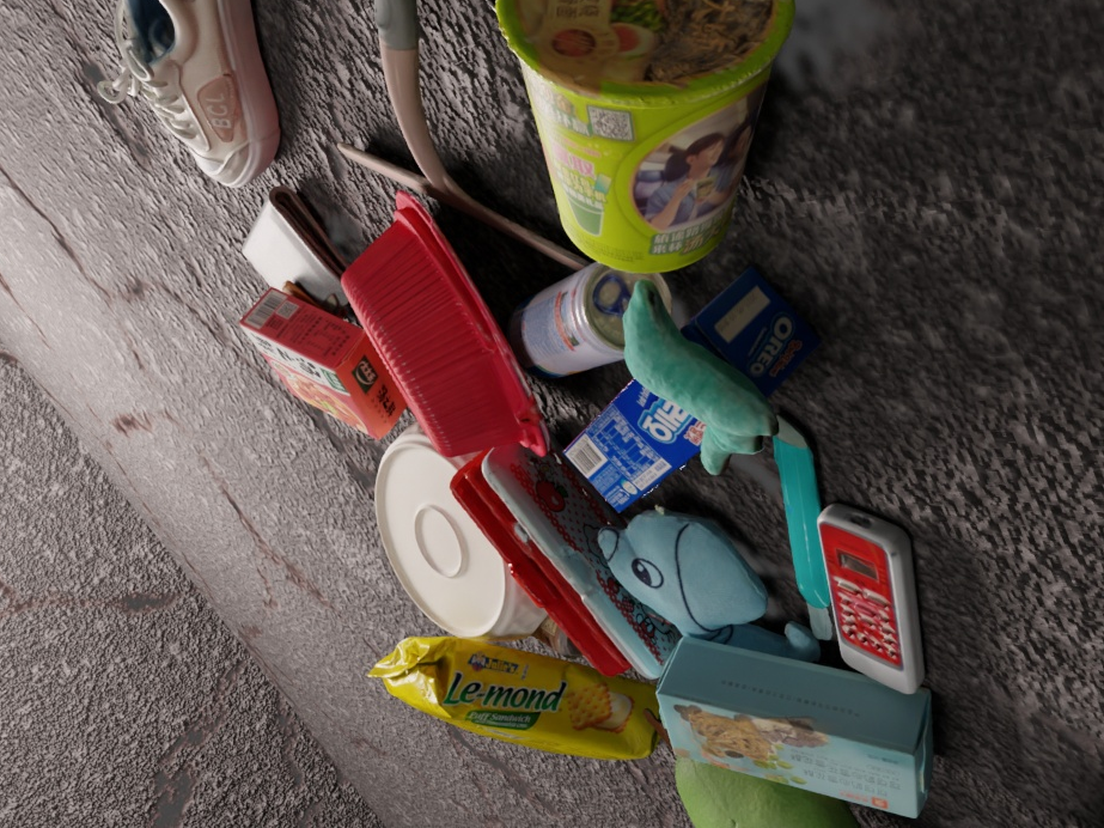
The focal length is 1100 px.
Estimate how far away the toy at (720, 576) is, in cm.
74.1
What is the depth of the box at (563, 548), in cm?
79.1
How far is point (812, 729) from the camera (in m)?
0.685
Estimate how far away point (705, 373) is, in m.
0.502
